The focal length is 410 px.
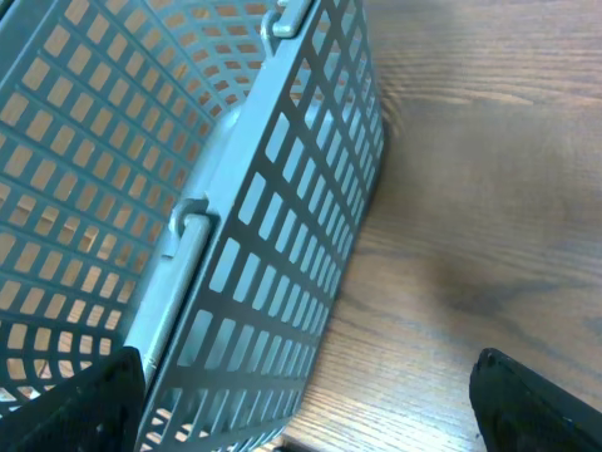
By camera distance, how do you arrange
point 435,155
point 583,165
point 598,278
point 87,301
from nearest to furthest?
point 598,278 → point 583,165 → point 87,301 → point 435,155

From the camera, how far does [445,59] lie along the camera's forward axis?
48.0cm

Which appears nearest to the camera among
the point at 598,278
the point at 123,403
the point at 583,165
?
the point at 123,403

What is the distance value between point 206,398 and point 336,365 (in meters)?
0.234

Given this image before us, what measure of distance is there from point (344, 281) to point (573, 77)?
31.6 centimetres

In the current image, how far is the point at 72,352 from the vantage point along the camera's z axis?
1.293ft

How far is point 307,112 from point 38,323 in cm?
31.9

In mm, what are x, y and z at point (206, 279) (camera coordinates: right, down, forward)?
(-36, 20, 154)

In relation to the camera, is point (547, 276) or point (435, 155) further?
point (435, 155)

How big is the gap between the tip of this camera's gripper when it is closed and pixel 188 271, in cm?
6.3

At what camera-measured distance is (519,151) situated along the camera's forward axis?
0.405 metres

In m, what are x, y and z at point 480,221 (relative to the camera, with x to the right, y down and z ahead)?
(0.176, -0.004, 0.395)

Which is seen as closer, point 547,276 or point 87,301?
point 547,276

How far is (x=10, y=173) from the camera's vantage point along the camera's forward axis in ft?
1.085

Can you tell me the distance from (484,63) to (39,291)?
0.516 m

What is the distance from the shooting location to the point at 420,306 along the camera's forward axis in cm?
38.8

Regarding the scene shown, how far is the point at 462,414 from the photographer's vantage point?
0.342 meters

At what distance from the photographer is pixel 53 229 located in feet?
1.195

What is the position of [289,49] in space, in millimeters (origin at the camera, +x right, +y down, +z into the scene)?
(-5, -77, 178)

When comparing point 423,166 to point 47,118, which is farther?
point 423,166

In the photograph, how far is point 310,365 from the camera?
0.383 meters

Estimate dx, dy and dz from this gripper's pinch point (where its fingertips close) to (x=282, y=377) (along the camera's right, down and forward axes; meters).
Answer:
(-0.013, 0.078, 0.205)

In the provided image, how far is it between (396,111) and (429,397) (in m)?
0.312

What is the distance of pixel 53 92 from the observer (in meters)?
0.351

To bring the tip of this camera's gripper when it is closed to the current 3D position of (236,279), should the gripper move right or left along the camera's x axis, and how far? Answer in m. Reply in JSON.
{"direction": "left", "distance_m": 0.029}

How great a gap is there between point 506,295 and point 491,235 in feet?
0.192

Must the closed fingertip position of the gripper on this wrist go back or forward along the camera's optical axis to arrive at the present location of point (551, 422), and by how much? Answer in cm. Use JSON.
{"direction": "back", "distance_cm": 2.9}
